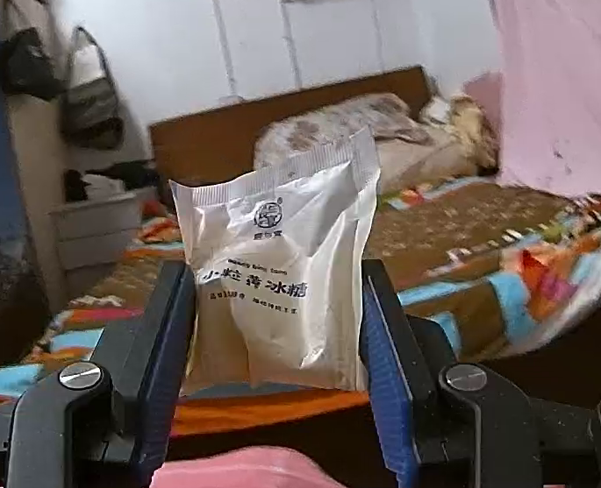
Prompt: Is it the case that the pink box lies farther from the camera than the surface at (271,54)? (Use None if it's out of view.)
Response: None

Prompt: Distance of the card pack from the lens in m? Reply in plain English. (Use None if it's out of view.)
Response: None

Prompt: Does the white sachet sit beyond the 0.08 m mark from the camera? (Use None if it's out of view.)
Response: yes

